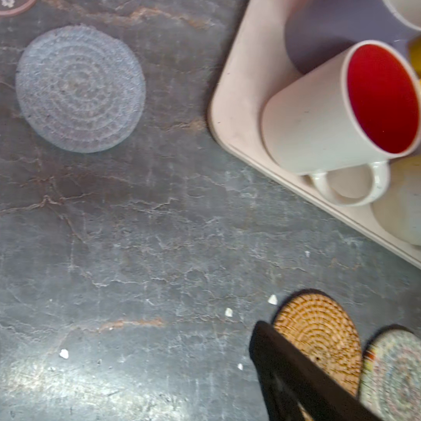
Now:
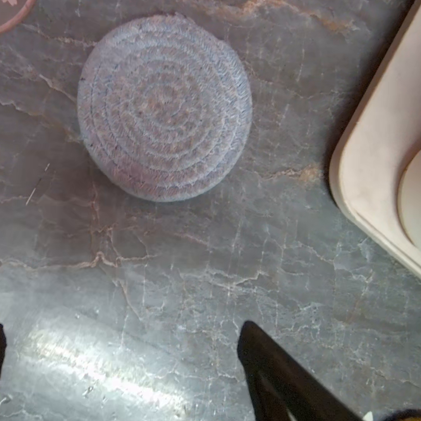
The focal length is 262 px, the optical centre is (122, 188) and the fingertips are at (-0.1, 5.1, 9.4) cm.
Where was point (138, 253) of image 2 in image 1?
[76, 193]
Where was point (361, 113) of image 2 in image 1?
[220, 77]
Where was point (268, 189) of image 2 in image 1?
[168, 138]
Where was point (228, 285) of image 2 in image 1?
[148, 210]
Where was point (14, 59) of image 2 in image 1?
out of view
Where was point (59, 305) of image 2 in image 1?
[18, 238]
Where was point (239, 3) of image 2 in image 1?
[127, 14]
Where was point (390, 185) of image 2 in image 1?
[255, 127]
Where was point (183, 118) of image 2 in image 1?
[95, 93]
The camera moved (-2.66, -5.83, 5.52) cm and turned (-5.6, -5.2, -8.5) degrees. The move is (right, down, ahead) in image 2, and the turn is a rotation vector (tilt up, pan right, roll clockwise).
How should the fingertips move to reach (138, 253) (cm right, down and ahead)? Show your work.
In image 1: (76, 193)
Lens distortion: small
With the camera's turn undone = (76, 193) rotated by (5.6, 5.2, 8.5) degrees = (102, 162)
Parallax in y = 162 - 253 = -91 px
Pixels from centre = 162 - 188 = -26 px
Depth = (focal length * move down - pixels from centre * move ahead) / parallax = (262 * (-5.83) - (-26) * 5.52) / (-91) = (-1527.46 - (-143.52)) / (-91) = -1383.94 / (-91) = 15.2 cm
Right of the camera: about 1.0 cm
Down from the camera: about 3.6 cm
Offset = (right, down, depth) - fingertips = (1.0, 3.6, 15.2) - (-0.1, 5.1, 9.4) = (1.1, -1.5, 5.8) cm
Between the fingers? no
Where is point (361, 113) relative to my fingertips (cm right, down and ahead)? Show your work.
In image 1: (220, 77)
Lens distortion: small
With the camera's turn undone = (220, 77) rotated by (5.6, 5.2, 8.5) degrees = (273, 59)
Parallax in x = 273 - 361 = -88 px
Pixels from centre = 273 - 122 = 151 px
Depth = (focal length * move right - pixels from centre * move ahead) / parallax = (262 * (-2.66) - 151 * 5.52) / (-88) = (-696.92 - 833.52) / (-88) = -1530.44 / (-88) = 17.4 cm
Right of the camera: about 16.0 cm
Down from the camera: about -4.7 cm
Offset = (right, down, depth) - fingertips = (16.0, -4.7, 17.4) - (-0.1, 5.1, 9.4) = (16.1, -9.8, 8.0) cm
Between the fingers? no
